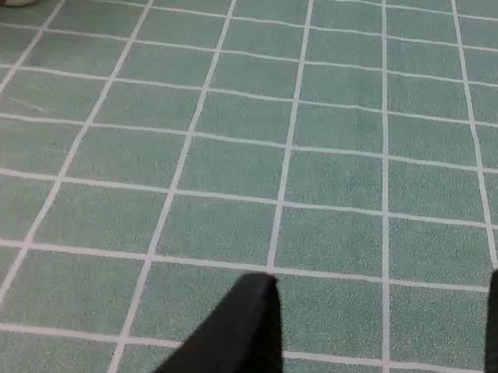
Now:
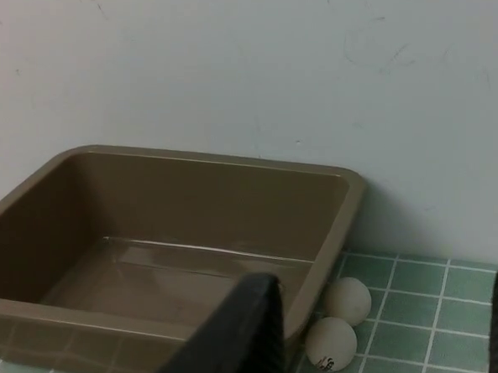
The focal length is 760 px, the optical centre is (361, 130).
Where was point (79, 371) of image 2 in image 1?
out of view
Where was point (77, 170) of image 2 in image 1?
out of view
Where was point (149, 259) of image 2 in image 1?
out of view
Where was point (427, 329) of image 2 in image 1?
out of view
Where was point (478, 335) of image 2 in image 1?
out of view
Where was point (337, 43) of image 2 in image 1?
out of view
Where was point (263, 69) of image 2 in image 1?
out of view
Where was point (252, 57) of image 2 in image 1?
out of view
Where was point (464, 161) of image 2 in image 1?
out of view
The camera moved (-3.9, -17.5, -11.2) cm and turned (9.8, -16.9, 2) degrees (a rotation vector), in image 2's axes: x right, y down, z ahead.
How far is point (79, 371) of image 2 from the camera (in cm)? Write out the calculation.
In image 1: out of view, so can't triangulate
Estimated depth ≈ 60.6 cm
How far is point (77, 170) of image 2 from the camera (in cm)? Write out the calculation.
In image 1: out of view, so can't triangulate
Estimated depth ≈ 73.1 cm
